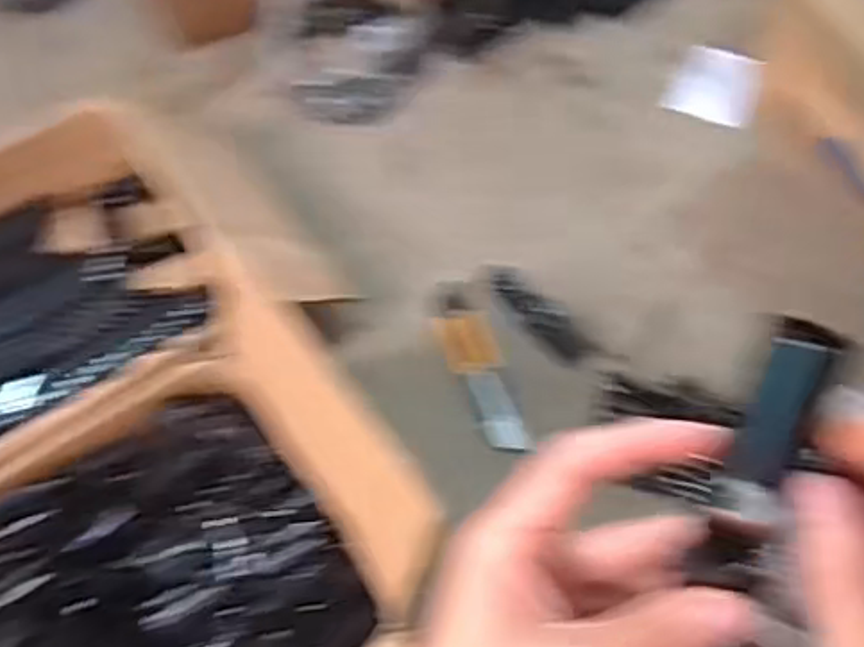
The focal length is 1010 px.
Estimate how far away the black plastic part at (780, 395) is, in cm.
31.5
